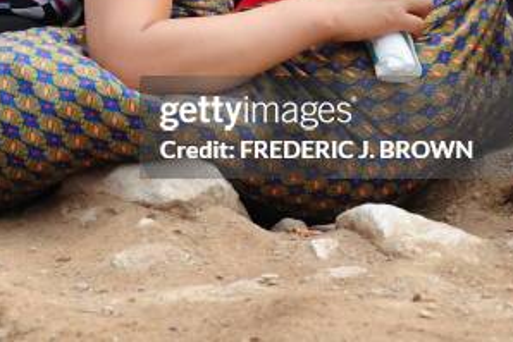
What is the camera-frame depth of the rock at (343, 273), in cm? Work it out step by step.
Opposite edges: (325, 273), (367, 271)
Real size parallel to the image plane ≈ 4.1 cm
Apparent size = √((367 − 325)² + (273 − 271)²) = 42 px
Focal length ≈ 2990 px
Distance = focal length × real size / apparent size = 2990 × 4.1 / 42 = 291.9 cm
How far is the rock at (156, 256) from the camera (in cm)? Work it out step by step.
Opposite edges: (110, 263), (190, 254)
Real size parallel to the image plane ≈ 8.0 cm
Apparent size = √((190 − 110)² + (263 − 254)²) = 81 px
Distance = focal length × real size / apparent size = 2990 × 8.0 / 81 = 295.3 cm
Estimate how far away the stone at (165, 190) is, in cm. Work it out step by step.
Opposite edges: (62, 188), (241, 201)
Real size parallel to the image plane ≈ 18.5 cm
Apparent size = √((241 − 62)² + (201 − 188)²) = 179 px
Distance = focal length × real size / apparent size = 2990 × 18.5 / 179 = 309.0 cm
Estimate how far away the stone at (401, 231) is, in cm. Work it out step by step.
Opposite edges: (340, 213), (475, 257)
Real size parallel to the image plane ≈ 14.1 cm
Apparent size = √((475 − 340)² + (257 − 213)²) = 142 px
Distance = focal length × real size / apparent size = 2990 × 14.1 / 142 = 296.9 cm
